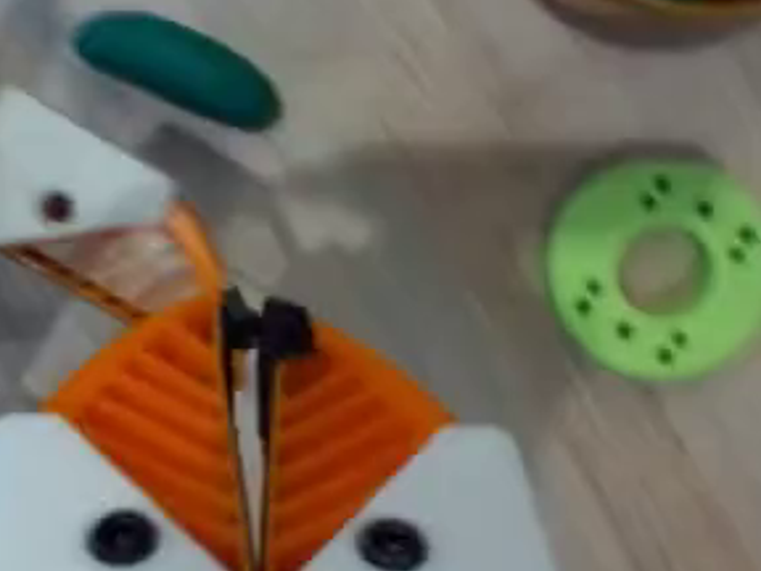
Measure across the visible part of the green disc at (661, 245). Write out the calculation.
Actual size: about 8.8 cm
Edge pixels: (661, 162), (661, 379)
Apparent size = 379 - 162 = 217 px
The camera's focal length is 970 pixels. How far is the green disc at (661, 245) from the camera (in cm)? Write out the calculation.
Distance = focal length * actual size / apparent size = 970 * 8.8 / 217 = 39.3 cm
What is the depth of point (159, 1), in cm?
42.0
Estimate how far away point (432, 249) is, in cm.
41.8
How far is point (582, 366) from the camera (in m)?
0.416
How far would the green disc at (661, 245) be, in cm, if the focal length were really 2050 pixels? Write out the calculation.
Distance = focal length * actual size / apparent size = 2050 * 8.8 / 217 = 83.1 cm
